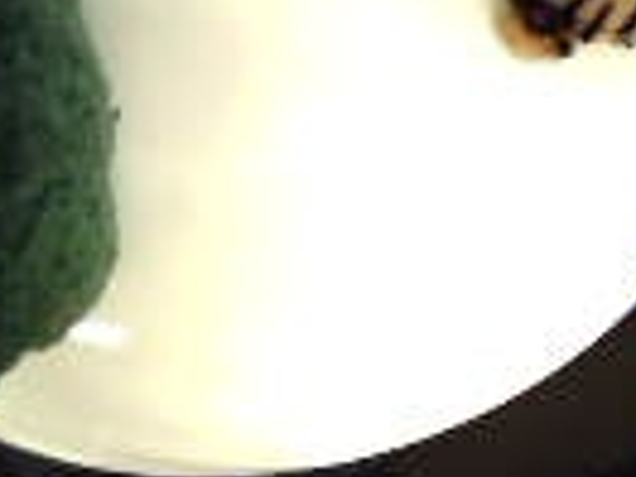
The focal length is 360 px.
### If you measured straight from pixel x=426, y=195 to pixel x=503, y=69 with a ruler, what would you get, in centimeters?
5.7cm

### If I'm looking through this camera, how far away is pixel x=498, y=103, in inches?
4.7in

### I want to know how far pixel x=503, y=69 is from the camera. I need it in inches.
4.6in

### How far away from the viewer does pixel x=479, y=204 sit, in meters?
0.126m

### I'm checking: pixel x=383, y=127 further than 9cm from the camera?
Yep

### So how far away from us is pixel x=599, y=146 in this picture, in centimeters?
13.4cm

